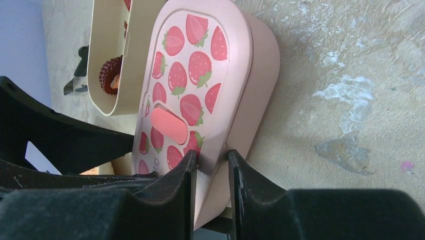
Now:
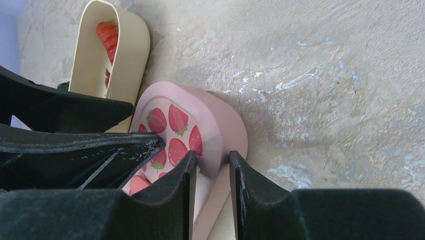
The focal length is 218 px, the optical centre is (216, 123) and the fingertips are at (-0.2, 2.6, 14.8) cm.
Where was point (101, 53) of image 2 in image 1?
[118, 9]
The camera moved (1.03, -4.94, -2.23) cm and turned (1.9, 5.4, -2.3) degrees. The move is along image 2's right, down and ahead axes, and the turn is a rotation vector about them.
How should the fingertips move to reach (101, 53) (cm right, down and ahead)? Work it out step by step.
Match in image 1: (118, 9)
Lens distortion: small
Without the rotation = (118, 9) rotated by (-1.9, -5.4, 2.3) degrees = (99, 9)
Disparity in y = 9 - 53 = -44 px
Pixels from centre = 9 - 123 = -114 px
Depth = (focal length · move down - pixels from centre · move ahead) / disparity = (218 · (-4.94) - (-114) · (-2.23)) / (-44) = (-1076.92 - 254.22) / (-44) = -1331.14 / (-44) = 30.3 cm
Right of the camera ≈ -16.2 cm
Down from the camera ≈ -9.7 cm
From the fingertips = (right, down, depth) - fingertips = (-16.2, -9.7, 30.3) - (-0.2, 2.6, 14.8) = (-16.0, -12.3, 15.5) cm
If I closed now, would that point be between the fingertips? no
